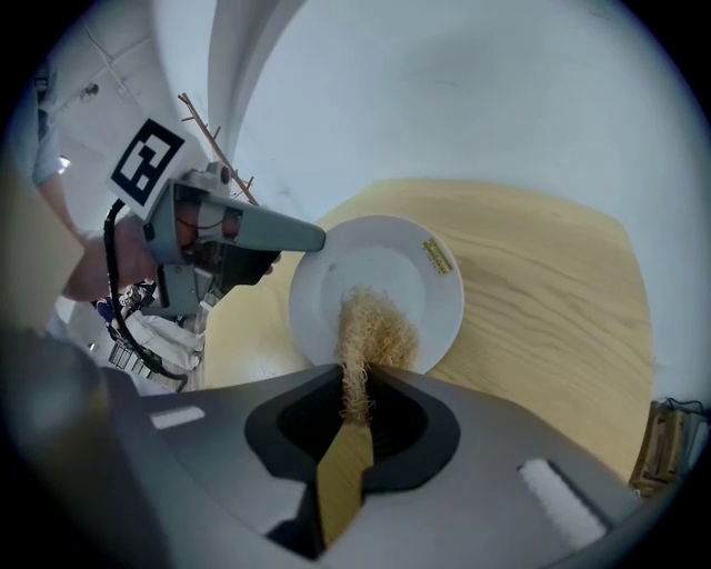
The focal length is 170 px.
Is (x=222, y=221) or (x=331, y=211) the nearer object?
(x=222, y=221)

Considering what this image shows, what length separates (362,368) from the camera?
9.4 centimetres

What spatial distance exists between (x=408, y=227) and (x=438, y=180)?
299 mm

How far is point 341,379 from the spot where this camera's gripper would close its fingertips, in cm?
1.7

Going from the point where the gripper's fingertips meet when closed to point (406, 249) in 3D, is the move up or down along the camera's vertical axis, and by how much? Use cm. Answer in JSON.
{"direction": "up", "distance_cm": 8.2}

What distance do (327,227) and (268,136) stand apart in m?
0.777

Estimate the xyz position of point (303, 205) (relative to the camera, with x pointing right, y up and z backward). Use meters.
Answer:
(-0.346, 0.495, -0.988)

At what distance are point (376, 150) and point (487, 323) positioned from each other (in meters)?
0.489

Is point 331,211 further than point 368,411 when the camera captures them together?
Yes

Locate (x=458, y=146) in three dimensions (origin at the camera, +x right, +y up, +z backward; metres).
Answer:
(0.200, 0.273, -0.249)

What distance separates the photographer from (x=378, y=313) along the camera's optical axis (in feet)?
0.377

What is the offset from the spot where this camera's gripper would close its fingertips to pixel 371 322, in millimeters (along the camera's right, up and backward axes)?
(16, 26, -5)

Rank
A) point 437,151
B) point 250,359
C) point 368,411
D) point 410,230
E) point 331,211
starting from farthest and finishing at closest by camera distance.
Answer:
point 331,211 → point 437,151 → point 250,359 → point 410,230 → point 368,411

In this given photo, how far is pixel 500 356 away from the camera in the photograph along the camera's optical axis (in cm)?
9.9

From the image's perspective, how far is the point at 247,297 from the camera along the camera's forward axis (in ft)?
0.921

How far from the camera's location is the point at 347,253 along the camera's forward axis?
0.517ft

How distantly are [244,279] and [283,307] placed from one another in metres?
0.075

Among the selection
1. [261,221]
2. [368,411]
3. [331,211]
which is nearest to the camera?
[368,411]

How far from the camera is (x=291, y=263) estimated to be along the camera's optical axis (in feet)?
0.973

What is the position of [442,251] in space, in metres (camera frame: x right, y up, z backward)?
(0.068, 0.025, -0.125)

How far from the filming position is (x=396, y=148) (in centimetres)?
34.9

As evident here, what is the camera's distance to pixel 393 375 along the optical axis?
0.276 ft

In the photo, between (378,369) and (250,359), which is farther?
(250,359)

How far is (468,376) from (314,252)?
167 mm

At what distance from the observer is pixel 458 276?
11.9 cm

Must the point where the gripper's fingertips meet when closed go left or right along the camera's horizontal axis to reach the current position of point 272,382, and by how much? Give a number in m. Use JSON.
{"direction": "left", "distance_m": 0.034}

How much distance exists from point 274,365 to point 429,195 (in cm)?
37.6
